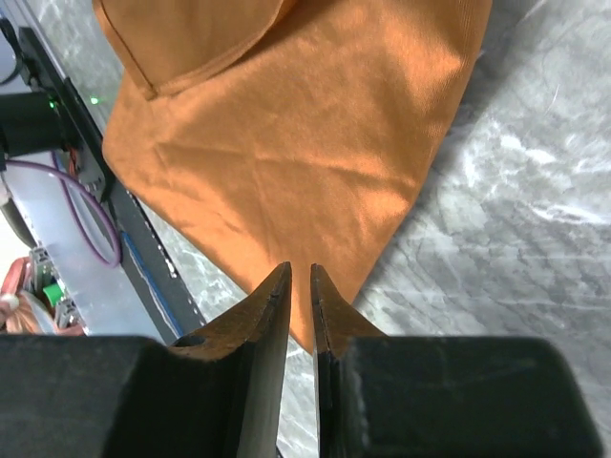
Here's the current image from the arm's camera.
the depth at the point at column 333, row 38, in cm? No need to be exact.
Somewhere near 16 centimetres.
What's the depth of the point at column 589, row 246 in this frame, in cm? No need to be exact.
Approximately 13 centimetres.
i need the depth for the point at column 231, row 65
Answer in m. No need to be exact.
Its depth is about 0.20 metres.
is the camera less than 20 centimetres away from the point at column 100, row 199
no
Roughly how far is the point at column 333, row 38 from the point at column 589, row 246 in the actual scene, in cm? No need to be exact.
About 12 centimetres apart.
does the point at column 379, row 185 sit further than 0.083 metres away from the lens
yes
